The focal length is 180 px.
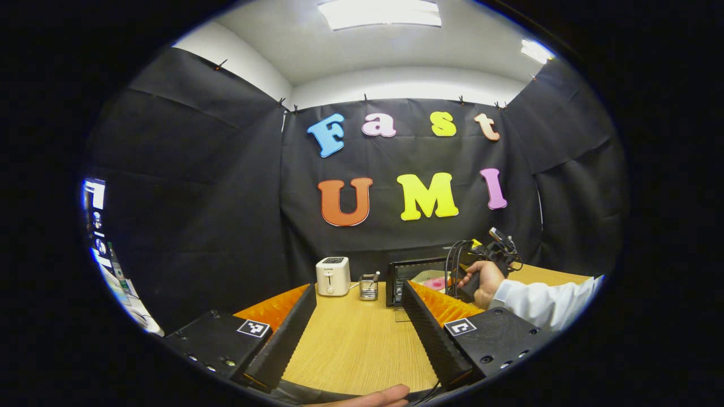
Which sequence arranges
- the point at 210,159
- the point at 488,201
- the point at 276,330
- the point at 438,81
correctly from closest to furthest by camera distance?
1. the point at 276,330
2. the point at 210,159
3. the point at 488,201
4. the point at 438,81

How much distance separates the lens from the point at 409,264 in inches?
20.25

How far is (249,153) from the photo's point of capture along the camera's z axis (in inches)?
30.76

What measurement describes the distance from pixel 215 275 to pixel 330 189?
0.80 metres

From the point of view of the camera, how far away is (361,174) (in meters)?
1.03

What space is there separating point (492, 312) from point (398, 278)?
19.72 inches

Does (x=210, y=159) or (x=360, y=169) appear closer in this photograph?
(x=210, y=159)

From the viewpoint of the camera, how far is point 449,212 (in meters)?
0.92

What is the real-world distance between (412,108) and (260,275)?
1495 millimetres

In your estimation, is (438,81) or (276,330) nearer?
(276,330)

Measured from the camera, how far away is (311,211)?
1003mm

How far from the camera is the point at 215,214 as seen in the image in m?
0.59

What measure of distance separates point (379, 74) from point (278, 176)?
67.77 inches

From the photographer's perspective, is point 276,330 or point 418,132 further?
point 418,132

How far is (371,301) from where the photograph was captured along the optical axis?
0.59 metres

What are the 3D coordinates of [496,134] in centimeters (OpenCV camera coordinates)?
(95.4, -57.6, 88.8)

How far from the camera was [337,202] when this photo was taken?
3.304ft

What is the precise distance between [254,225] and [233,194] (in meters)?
0.21

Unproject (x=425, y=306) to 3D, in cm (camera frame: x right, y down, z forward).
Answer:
(4.3, 7.3, 9.5)

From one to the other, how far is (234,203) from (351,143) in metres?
0.77

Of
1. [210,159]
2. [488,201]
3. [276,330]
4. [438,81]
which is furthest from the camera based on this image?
[438,81]

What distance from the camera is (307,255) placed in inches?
39.50

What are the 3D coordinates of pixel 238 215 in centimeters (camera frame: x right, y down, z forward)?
(-56.7, 4.2, 70.9)
